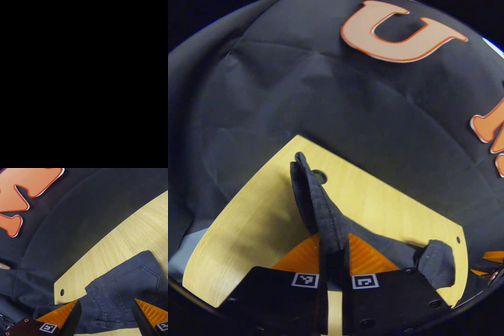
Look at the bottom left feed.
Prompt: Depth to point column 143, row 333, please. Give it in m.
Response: Around 0.060 metres.

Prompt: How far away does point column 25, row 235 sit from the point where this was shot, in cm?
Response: Around 39.7 centimetres.

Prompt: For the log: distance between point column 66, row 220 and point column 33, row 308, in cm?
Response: Around 96.9 centimetres.

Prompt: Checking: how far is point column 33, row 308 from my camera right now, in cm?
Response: Around 78.3 centimetres.

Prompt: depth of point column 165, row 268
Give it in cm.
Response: Around 22.4 centimetres.

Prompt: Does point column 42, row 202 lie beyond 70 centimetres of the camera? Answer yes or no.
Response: No.

